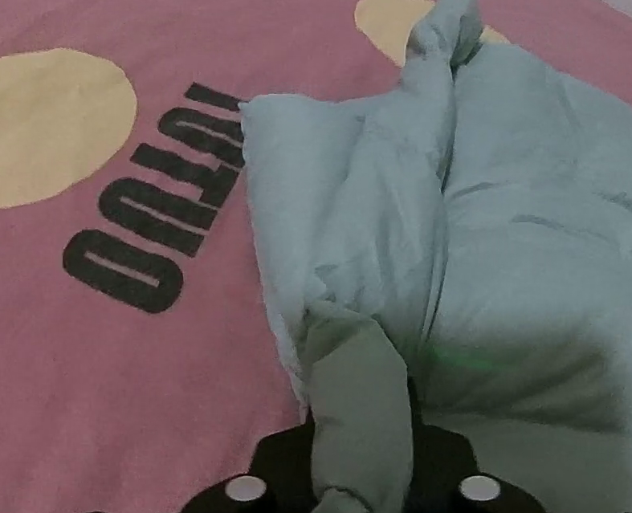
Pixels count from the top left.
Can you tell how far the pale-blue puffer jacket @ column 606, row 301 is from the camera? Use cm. 15.2 centimeters
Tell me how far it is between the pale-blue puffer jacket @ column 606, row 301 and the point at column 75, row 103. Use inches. 8.5 inches
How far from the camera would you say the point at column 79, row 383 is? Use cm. 12.1 centimeters
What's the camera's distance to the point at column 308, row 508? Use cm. 7.6 centimeters
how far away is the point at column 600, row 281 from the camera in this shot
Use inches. 6.2 inches
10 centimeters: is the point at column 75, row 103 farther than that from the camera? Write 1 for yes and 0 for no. 1
